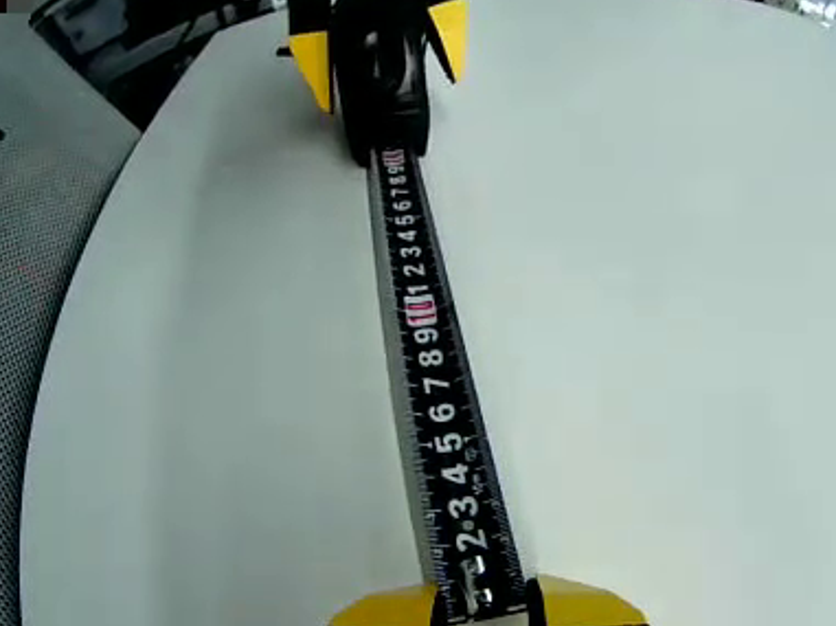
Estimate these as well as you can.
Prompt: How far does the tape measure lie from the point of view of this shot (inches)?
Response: about 5.1in

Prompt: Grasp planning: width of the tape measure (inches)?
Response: about 1.0in

